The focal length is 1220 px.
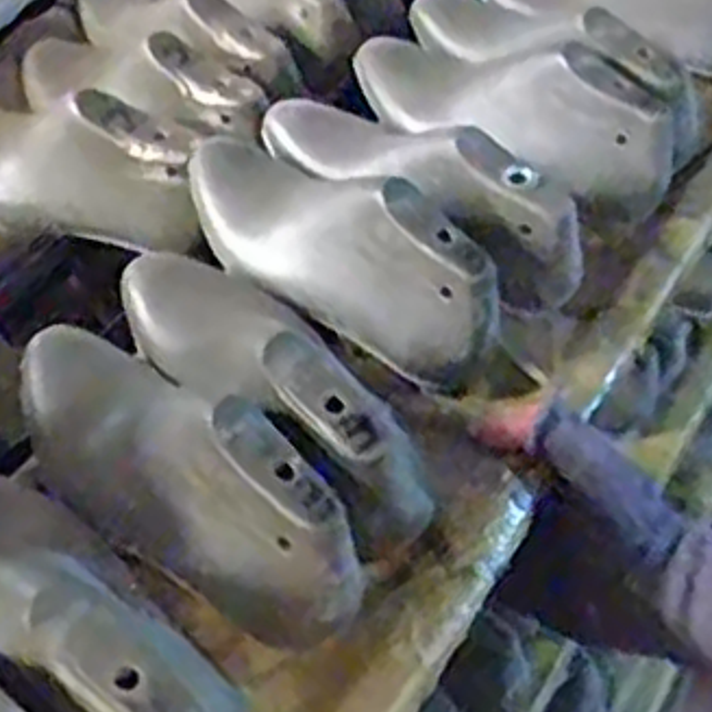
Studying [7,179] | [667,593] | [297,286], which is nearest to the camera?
[667,593]

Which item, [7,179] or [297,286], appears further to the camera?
[7,179]

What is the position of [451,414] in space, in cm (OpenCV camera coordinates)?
(4.8, 2.9, 61.8)

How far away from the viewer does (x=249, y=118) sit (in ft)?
2.59

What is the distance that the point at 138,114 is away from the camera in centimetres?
76.3

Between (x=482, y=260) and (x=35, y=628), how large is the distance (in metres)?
0.28

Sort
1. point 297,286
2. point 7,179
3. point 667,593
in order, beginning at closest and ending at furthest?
1. point 667,593
2. point 297,286
3. point 7,179

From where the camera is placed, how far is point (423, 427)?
609 mm

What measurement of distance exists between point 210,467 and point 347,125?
311 mm

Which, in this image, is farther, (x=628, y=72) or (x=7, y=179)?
(x=7, y=179)

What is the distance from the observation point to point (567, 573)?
23.46 inches

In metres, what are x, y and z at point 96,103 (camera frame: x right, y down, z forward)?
(-0.168, -0.163, 0.778)

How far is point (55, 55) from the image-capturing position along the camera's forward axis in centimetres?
95.1

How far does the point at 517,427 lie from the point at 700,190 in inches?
9.11

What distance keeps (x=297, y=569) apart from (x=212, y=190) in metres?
0.28

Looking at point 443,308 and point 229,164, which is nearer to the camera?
point 443,308

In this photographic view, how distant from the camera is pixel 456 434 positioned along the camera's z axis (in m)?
0.61

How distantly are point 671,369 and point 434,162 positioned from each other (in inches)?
13.34

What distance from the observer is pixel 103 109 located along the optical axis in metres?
0.77

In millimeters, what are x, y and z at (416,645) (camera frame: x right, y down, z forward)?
(25, 119, 519)

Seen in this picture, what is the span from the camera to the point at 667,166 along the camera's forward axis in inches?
27.50

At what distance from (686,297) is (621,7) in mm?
237

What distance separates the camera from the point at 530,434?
580 millimetres
